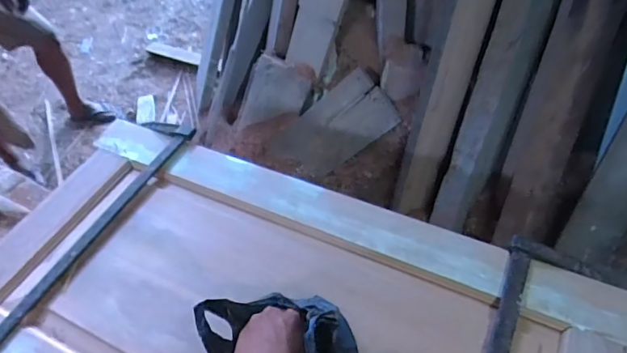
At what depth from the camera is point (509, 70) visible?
1033mm

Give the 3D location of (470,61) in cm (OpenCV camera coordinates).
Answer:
(39.0, -28.4, 112.2)

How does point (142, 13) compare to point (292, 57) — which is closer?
point (292, 57)

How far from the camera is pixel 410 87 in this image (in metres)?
1.263

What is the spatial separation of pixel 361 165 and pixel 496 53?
48.9 cm

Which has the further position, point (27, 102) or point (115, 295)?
point (27, 102)

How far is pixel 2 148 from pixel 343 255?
65.61 inches

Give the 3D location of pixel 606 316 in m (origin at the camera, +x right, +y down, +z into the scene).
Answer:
(0.458, 0.219, 0.708)

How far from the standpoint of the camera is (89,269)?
80.7cm

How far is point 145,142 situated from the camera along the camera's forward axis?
39.57 inches

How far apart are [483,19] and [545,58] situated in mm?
169

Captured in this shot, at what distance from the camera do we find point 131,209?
892 millimetres

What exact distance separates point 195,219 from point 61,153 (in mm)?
1402

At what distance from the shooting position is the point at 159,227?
86.5cm

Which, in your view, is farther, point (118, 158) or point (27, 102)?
point (27, 102)

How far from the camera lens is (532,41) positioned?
3.361 feet

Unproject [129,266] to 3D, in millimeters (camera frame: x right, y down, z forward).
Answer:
(-328, 161, 807)

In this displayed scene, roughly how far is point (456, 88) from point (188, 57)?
1504 millimetres

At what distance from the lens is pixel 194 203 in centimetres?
90.2

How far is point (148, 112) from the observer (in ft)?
6.643

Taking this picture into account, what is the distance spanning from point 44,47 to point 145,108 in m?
0.447

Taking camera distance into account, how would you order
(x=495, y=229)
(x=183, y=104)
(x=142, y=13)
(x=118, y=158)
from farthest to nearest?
1. (x=142, y=13)
2. (x=183, y=104)
3. (x=495, y=229)
4. (x=118, y=158)

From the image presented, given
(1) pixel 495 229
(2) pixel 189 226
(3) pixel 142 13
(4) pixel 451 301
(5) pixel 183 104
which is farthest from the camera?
(3) pixel 142 13
